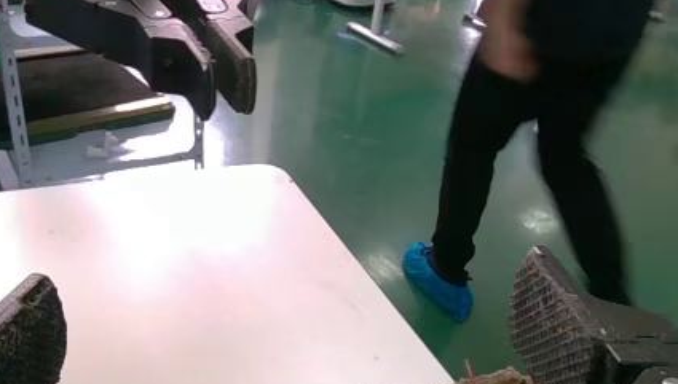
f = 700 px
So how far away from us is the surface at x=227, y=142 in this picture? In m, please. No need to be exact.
2.7
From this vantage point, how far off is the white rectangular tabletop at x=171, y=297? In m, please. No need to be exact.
0.9
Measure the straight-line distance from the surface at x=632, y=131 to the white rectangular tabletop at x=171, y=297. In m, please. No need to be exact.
2.7
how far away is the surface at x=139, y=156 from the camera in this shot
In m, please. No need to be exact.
2.0
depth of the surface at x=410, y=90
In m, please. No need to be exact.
3.3
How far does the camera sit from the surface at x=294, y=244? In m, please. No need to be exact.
1.0
